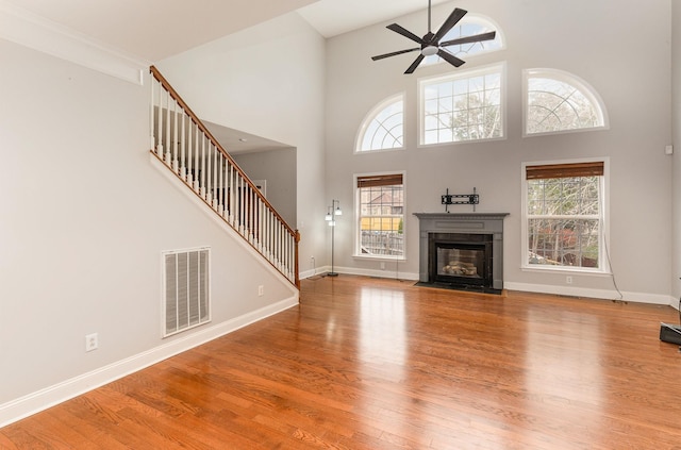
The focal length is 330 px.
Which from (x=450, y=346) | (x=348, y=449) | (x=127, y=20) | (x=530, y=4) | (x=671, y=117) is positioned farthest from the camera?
(x=530, y=4)

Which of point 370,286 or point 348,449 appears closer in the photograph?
point 348,449

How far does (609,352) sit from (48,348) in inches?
190

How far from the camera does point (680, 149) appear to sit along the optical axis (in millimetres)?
4449

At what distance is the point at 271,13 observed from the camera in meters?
2.24

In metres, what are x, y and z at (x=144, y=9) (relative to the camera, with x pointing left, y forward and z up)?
(1.29, 2.13, 1.42)

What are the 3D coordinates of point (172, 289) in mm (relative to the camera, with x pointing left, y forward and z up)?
(1646, 3195, -638)

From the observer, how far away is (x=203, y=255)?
3490 mm

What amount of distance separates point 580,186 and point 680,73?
1834 mm

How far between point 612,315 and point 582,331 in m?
1.01

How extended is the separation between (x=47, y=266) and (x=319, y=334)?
2.50m

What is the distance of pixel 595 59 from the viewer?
516 cm

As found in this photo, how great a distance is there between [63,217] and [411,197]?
5.51m

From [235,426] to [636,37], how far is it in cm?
714

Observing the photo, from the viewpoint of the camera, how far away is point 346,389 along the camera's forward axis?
99.5 inches

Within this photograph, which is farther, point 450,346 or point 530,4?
point 530,4

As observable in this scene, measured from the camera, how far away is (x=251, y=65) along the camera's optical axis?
5.28 m

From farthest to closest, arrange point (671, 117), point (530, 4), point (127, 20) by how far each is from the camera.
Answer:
point (530, 4) → point (671, 117) → point (127, 20)

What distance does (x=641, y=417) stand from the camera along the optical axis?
2.16 metres

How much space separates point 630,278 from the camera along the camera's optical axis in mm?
5027

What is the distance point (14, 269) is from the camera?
2.19 metres

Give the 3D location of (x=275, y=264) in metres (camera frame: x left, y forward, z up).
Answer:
(0.92, 4.57, -0.55)

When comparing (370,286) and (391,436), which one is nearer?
(391,436)
